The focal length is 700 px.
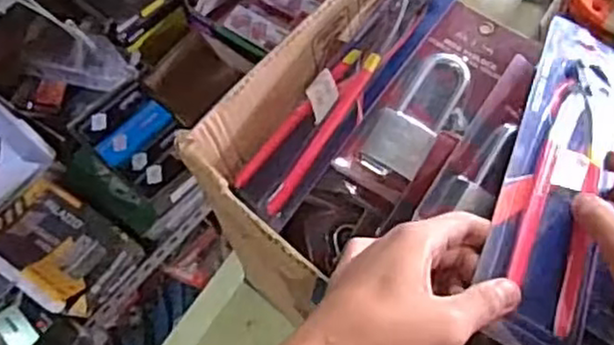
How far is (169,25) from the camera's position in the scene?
116.7 cm

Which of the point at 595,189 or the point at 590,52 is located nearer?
the point at 595,189

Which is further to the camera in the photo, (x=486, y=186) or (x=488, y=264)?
(x=486, y=186)

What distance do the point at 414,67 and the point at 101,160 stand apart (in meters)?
0.629

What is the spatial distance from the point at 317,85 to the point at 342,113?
0.041m

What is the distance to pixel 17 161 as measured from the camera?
1.042 metres

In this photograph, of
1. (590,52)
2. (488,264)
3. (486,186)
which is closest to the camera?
(488,264)

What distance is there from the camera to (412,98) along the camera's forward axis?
1.732 feet

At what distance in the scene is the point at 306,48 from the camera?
21.99 inches

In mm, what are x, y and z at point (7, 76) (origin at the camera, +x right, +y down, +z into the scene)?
(-458, -153, 1150)

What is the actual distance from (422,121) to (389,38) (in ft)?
0.245

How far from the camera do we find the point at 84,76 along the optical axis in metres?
1.114

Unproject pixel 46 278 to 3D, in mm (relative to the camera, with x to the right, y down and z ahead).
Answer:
(-326, 132, 958)

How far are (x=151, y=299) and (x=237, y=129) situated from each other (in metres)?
1.051

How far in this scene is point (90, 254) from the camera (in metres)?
0.987

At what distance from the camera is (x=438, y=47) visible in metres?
0.539

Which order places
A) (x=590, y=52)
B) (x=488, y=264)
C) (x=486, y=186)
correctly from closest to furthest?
(x=488, y=264) < (x=486, y=186) < (x=590, y=52)

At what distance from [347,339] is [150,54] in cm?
90.0

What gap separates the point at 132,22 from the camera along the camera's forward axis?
113.4 cm

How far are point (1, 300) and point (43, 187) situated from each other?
0.524ft

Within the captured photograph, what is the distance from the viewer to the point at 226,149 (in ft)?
1.795

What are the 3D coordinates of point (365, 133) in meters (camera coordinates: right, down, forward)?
(0.045, -0.030, 0.522)
